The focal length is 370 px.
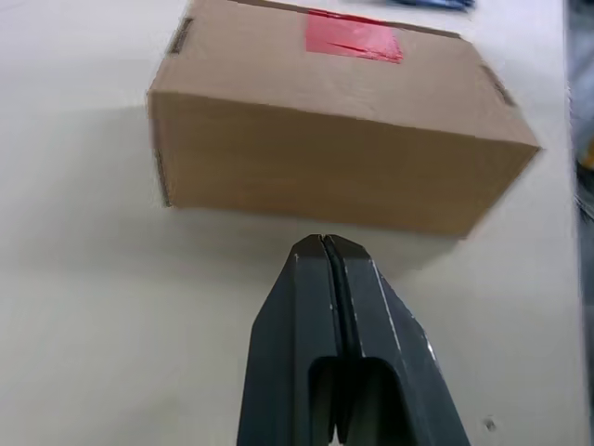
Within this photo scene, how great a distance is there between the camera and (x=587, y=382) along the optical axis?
0.437ft

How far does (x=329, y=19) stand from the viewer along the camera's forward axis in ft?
0.57

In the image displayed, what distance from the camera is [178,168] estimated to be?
0.464ft

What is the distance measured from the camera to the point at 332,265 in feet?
0.24

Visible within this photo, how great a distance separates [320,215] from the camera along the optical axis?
158 millimetres

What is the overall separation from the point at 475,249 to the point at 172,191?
13.7 centimetres

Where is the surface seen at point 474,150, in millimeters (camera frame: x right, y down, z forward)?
(64, -26, 131)

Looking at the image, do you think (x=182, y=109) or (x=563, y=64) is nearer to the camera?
(x=182, y=109)

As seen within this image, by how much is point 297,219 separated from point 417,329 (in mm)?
101

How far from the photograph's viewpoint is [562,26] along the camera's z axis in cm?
35.6

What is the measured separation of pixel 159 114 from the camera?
0.405 feet

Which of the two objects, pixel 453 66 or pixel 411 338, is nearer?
pixel 411 338

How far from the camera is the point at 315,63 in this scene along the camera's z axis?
5.53 inches

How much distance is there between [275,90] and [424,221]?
8.5 centimetres

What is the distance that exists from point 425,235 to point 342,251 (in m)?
0.10

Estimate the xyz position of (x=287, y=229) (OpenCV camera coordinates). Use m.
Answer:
(-0.004, 0.003, 0.158)

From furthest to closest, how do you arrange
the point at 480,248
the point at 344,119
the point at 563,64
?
the point at 563,64 → the point at 480,248 → the point at 344,119

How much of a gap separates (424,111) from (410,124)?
0.01m

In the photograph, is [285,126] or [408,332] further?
[285,126]

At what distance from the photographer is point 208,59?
0.13 metres

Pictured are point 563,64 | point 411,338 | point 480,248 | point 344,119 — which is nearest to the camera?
point 411,338

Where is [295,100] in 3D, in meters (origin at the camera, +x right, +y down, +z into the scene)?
(0.000, -0.041, 0.120)

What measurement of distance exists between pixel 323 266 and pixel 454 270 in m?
0.11
